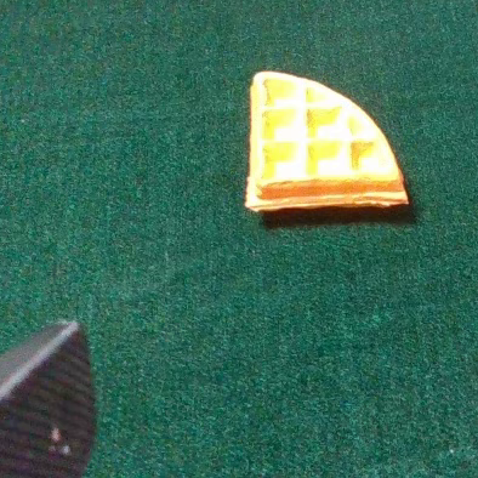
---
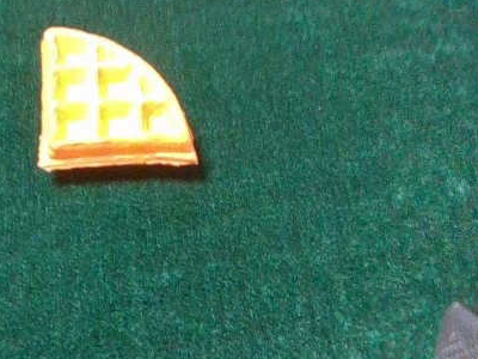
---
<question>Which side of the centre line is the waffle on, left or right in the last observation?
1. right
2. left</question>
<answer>2.</answer>
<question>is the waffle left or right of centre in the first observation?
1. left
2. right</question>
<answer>2.</answer>
